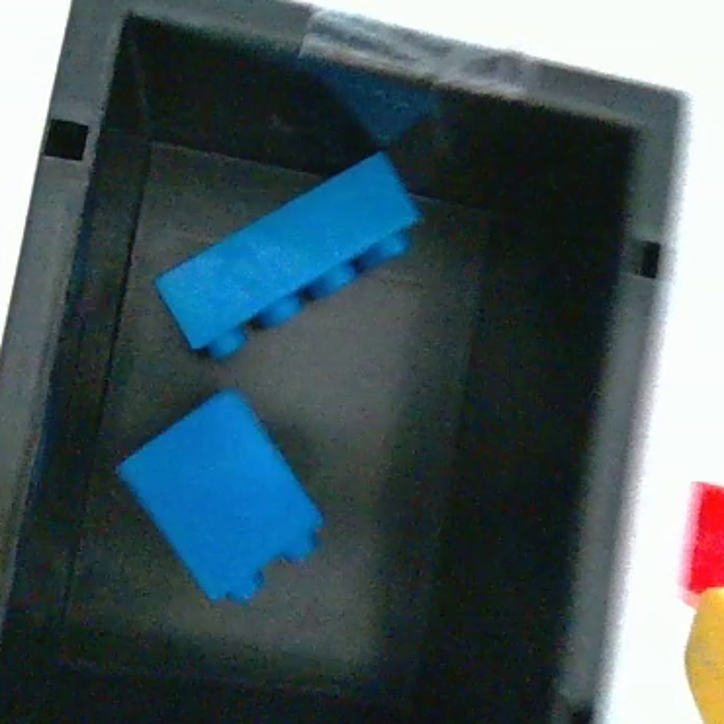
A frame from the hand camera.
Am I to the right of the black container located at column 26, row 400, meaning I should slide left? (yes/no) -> yes
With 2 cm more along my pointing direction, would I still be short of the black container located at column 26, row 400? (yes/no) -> yes
